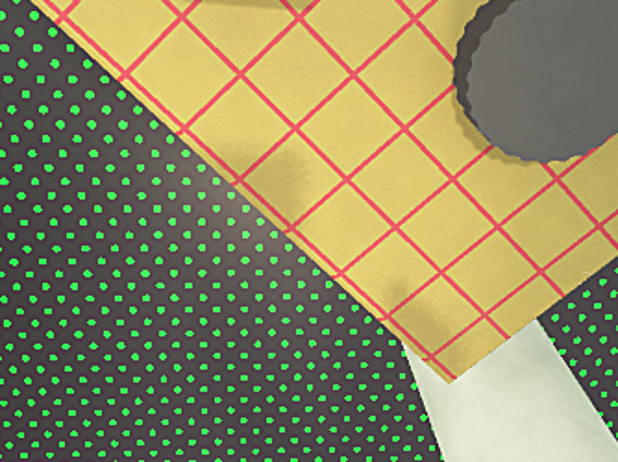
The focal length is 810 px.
<question>Depth of pixel (594, 307) from the viewer (metres)?</question>
<answer>Approximately 1.32 meters</answer>
<question>Depth of the cap at (552, 67) from the viewer (metres)?</question>
<answer>Approximately 0.25 meters</answer>
<question>Depth of pixel (4, 311) from the viewer (metres)?</question>
<answer>Approximately 1.22 meters</answer>
<question>Depth of pixel (193, 418) from the viewer (metres)?</question>
<answer>Approximately 1.34 meters</answer>
<question>Depth of pixel (161, 357) from the viewer (metres)?</question>
<answer>Approximately 1.28 meters</answer>
<question>Depth of pixel (254, 21) from the viewer (metres)?</question>
<answer>Approximately 0.25 meters</answer>
<question>What's the depth to pixel (509, 61) (metres)?</question>
<answer>Approximately 0.25 meters</answer>
